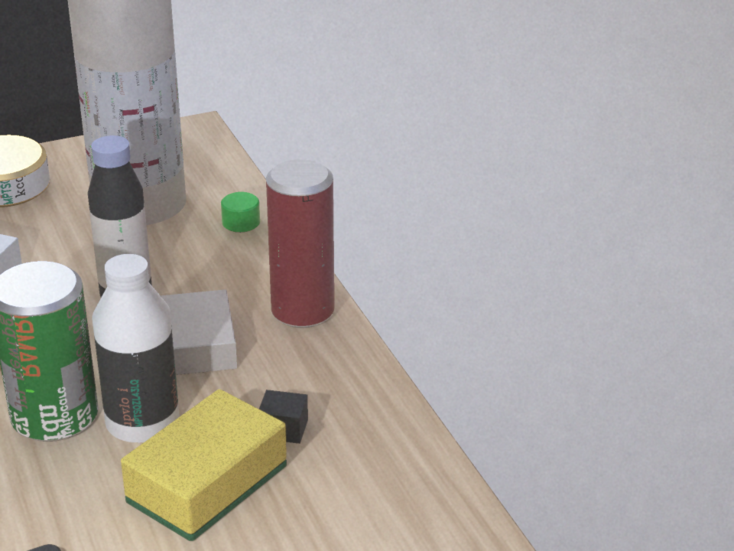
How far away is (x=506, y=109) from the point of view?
2.895 m

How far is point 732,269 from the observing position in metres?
2.413

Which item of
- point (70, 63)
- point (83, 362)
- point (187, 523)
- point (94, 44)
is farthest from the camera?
point (70, 63)

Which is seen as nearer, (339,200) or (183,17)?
(339,200)

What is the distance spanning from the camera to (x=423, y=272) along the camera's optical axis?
240.2cm

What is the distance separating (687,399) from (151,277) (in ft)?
3.720

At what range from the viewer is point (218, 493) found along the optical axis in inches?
38.57

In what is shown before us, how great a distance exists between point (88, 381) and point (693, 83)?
2186mm

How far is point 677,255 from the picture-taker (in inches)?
96.41

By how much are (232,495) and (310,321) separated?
219 millimetres

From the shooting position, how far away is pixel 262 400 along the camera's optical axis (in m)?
1.065

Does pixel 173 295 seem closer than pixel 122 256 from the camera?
No

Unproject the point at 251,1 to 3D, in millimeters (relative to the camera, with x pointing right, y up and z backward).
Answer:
(-269, 640, -3341)

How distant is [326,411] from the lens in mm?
1093

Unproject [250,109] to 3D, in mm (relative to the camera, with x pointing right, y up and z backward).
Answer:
(-235, 336, -2889)

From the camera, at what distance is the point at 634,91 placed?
2963mm

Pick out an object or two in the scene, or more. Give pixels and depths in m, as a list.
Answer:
- bottle (115, 206): 1.153 m
- cylinder (240, 212): 1.291 m

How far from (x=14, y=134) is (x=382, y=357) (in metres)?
0.764
